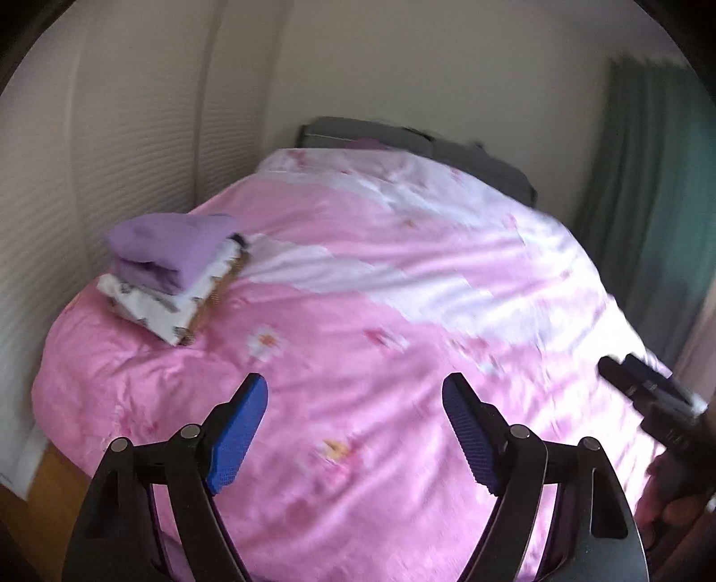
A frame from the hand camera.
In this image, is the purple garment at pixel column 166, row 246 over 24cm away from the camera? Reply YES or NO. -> YES
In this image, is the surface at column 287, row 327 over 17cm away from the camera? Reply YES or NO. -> YES
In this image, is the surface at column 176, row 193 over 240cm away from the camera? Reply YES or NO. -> NO
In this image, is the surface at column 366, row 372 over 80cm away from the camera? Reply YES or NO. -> NO
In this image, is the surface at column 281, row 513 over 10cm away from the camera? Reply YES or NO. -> YES
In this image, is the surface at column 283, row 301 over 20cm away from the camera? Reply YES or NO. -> YES
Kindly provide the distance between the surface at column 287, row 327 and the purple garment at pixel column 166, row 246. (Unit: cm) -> 21.6cm
